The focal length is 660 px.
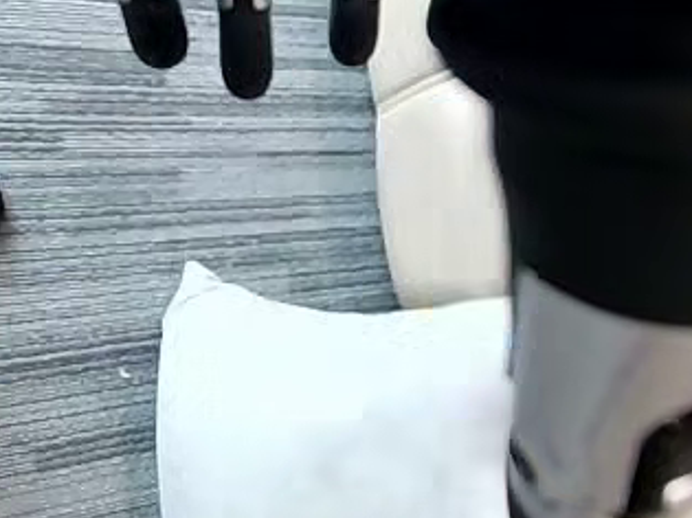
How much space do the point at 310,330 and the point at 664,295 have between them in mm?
325

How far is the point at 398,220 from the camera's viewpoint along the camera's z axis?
1.975 feet

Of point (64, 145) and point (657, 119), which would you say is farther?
point (64, 145)

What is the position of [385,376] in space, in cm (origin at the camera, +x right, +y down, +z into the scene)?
(1.9, 5.9, 34.5)

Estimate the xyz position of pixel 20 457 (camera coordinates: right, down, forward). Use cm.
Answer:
(-26.0, 15.7, 53.3)

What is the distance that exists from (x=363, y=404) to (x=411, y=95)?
30.1cm

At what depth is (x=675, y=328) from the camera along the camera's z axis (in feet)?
0.22

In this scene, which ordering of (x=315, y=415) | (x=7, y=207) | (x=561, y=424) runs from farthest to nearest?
(x=7, y=207) → (x=315, y=415) → (x=561, y=424)

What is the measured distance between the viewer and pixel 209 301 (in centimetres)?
50.9

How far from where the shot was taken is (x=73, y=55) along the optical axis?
0.57 meters

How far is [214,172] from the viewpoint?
620mm

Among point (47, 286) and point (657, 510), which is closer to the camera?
point (657, 510)

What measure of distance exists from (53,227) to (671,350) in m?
0.56

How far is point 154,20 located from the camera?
0.496 ft

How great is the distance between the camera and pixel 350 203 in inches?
26.69

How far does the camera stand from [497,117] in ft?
0.21

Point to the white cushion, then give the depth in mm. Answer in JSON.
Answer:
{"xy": [337, 503], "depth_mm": 372}

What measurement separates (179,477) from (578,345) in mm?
459
